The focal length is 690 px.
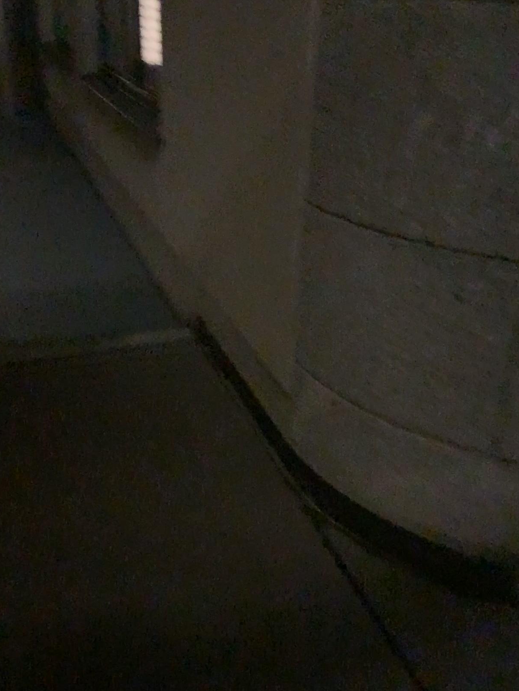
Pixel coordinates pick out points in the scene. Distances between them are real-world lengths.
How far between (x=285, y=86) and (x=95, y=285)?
2.07 meters

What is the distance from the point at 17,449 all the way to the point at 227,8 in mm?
1664

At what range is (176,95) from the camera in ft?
9.85

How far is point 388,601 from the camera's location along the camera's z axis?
1855 mm

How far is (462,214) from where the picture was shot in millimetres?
1524

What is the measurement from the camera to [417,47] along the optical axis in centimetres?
146

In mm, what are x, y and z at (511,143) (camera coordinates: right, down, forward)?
(514, -412, 1403)

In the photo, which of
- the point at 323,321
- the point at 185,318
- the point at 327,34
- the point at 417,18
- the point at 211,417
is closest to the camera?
the point at 417,18

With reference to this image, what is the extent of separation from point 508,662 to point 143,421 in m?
1.45

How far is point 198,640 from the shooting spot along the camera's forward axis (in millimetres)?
1740

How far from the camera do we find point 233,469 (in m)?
2.35

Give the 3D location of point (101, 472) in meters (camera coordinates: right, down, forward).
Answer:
(-0.53, 0.43, 2.31)

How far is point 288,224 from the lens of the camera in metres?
2.00

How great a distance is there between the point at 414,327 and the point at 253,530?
82 cm

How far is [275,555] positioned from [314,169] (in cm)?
110

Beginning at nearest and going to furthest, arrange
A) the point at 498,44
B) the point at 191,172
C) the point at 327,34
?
the point at 498,44 → the point at 327,34 → the point at 191,172

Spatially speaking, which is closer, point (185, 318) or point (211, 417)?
point (211, 417)

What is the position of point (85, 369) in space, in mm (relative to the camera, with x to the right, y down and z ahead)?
(-736, 101, 2897)

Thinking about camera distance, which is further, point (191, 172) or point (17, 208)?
point (17, 208)

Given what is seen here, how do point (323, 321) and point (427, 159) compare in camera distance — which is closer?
point (427, 159)

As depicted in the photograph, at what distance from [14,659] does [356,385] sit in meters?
1.11

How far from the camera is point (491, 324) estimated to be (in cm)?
159

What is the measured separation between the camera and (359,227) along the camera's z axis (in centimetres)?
173
